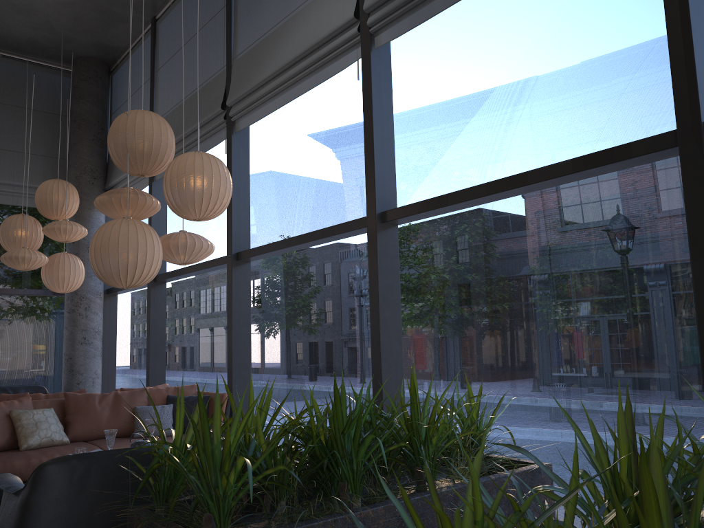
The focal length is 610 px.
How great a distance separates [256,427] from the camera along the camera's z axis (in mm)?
2584

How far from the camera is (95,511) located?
95.9 inches

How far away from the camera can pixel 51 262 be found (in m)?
6.98

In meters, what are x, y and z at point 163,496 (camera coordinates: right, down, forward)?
(-0.71, 0.88, 2.30)

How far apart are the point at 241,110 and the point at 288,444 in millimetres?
3981

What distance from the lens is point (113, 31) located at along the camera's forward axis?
8.09 meters

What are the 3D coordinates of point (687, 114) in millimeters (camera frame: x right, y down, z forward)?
(1420, -633, 2582)

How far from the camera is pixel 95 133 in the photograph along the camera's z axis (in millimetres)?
8666

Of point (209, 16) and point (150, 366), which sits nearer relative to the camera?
point (209, 16)

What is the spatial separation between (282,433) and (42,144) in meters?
7.87

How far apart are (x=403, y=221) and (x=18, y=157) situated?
6.75 metres

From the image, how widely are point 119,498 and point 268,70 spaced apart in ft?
12.7

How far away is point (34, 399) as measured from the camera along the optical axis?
5468mm

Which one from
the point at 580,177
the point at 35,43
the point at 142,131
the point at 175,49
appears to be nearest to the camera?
the point at 580,177

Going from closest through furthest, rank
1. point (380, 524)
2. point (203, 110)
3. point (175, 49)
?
point (380, 524) → point (203, 110) → point (175, 49)

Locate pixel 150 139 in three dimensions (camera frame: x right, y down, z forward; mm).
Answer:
(-1399, -860, 4227)

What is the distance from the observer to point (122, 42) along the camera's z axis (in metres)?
8.41

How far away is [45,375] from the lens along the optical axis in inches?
634

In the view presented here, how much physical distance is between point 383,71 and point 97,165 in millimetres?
5760

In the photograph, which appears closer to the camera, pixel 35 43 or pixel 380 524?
pixel 380 524

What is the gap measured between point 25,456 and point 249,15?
4.24 metres

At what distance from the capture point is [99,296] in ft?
27.8

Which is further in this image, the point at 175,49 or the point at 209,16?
the point at 175,49
